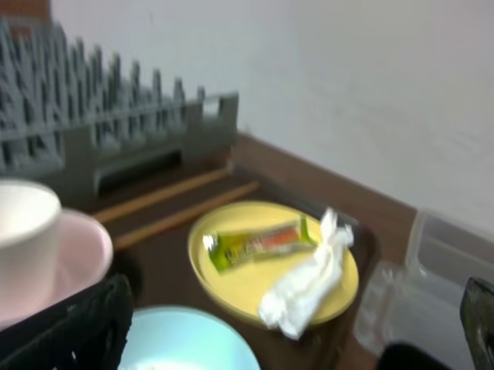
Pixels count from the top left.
Query: With the gripper at the image centre, which of its sides is less likely to bump the small white cup at column 12, row 206, left or right?
Result: Right.
Query: The small white cup at column 12, row 206 would end up on which side, right or left, if the picture were turned through 360°?
Result: Left.
